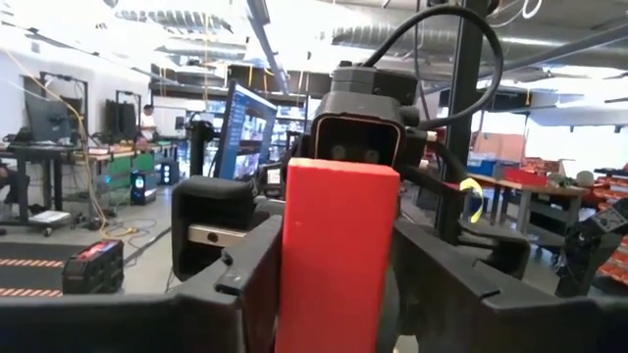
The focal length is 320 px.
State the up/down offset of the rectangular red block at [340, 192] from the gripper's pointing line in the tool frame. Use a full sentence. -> The vertical component of the rectangular red block at [340, 192]'s offset from the gripper axis, in the wrist image, is 21 millimetres up.
